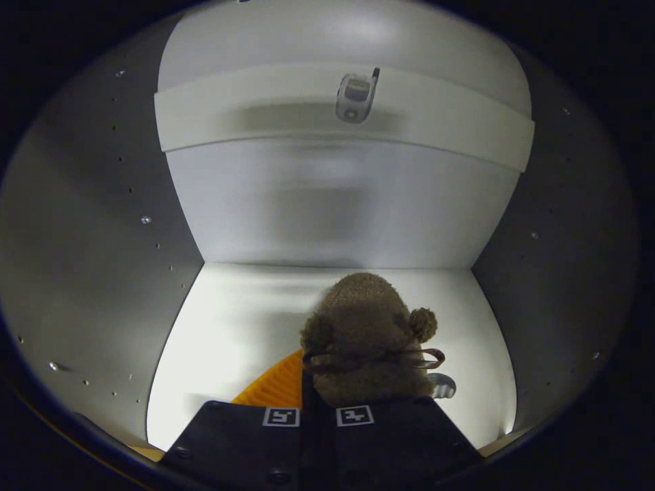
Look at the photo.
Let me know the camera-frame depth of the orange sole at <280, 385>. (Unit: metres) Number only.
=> 0.087
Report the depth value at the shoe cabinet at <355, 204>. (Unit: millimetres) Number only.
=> 186
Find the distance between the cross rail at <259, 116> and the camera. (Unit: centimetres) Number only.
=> 12.9
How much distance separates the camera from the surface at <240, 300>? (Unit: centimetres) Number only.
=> 20.1
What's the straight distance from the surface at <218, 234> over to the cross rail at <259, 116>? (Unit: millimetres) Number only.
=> 138
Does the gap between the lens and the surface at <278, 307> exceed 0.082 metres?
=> yes
